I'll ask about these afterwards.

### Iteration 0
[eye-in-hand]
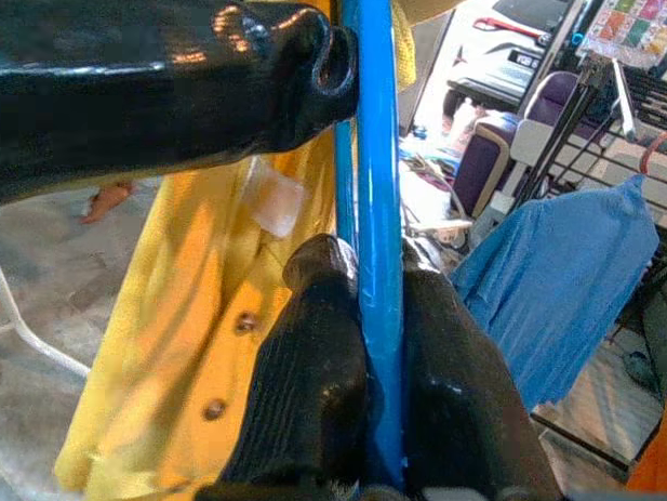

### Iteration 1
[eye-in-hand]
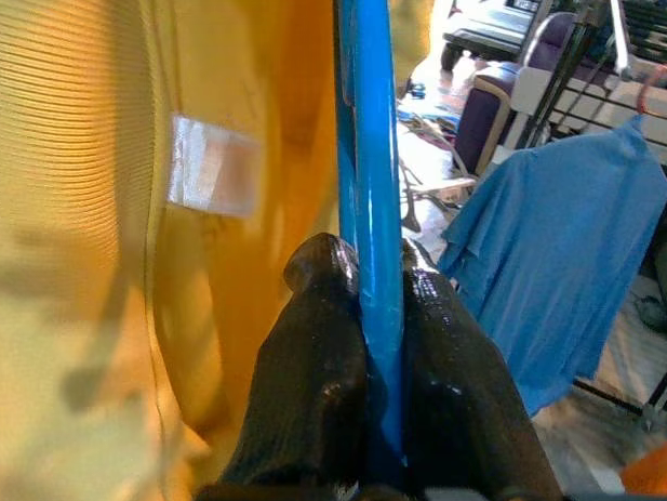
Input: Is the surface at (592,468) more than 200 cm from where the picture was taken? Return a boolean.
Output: False
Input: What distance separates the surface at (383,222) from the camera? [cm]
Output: 7
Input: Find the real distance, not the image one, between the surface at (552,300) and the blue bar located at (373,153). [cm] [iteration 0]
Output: 75
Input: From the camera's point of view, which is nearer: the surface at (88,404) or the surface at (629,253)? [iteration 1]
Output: surface at (88,404)
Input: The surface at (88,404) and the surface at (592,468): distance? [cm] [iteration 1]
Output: 117
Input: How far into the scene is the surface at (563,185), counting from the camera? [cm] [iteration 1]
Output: 64
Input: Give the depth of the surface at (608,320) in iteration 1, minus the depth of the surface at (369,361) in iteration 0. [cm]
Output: 77
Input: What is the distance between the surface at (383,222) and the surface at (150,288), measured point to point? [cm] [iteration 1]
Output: 11
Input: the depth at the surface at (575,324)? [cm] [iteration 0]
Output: 77
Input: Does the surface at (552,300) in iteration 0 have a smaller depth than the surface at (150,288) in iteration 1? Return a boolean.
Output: False
